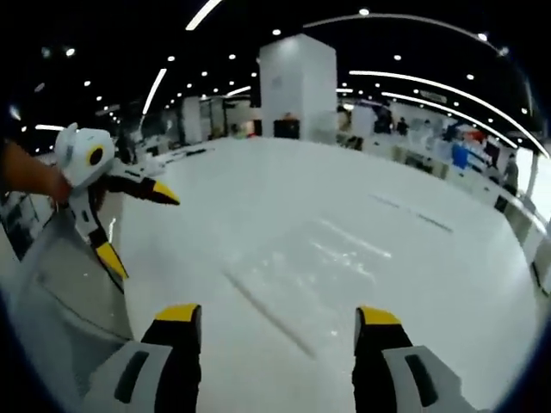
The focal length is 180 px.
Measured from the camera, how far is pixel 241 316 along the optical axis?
18.5cm

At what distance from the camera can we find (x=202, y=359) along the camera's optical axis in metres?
0.134

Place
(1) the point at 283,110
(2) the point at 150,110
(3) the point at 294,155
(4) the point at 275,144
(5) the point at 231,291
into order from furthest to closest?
1. (2) the point at 150,110
2. (1) the point at 283,110
3. (4) the point at 275,144
4. (3) the point at 294,155
5. (5) the point at 231,291

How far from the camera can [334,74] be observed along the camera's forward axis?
6.804 feet

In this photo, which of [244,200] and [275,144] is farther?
[275,144]

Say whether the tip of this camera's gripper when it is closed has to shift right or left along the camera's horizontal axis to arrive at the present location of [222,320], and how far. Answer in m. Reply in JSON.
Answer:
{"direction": "left", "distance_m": 0.072}

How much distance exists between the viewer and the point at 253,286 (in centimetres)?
22.2

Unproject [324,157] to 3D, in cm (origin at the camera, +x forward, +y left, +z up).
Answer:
(82.9, -23.3, 30.1)

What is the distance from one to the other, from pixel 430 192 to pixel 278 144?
37.60 inches

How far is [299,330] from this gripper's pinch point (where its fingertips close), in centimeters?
7.8

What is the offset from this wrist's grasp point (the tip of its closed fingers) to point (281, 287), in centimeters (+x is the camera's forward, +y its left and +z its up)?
(9.3, 0.4, -3.2)

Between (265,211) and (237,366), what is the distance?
300 millimetres

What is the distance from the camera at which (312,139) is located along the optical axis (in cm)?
236.3

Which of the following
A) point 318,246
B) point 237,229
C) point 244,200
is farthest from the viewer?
point 244,200

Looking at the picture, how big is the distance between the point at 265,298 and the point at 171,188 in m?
0.505

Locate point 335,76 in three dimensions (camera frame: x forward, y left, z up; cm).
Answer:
(209.9, -93.2, 225.0)

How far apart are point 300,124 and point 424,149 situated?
163.4cm

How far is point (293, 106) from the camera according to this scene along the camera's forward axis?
7.095 feet

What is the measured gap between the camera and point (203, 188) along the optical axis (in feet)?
1.671

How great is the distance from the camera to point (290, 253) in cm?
27.5

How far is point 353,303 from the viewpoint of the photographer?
0.632ft

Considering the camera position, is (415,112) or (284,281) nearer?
(284,281)

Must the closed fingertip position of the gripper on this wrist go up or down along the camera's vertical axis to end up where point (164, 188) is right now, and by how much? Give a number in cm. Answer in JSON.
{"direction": "up", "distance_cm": 9.5}

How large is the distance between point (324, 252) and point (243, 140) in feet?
4.485

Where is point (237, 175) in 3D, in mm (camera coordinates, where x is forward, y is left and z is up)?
(594, 131, 145)

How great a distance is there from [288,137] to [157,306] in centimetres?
244.2

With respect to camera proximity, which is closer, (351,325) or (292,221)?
(351,325)
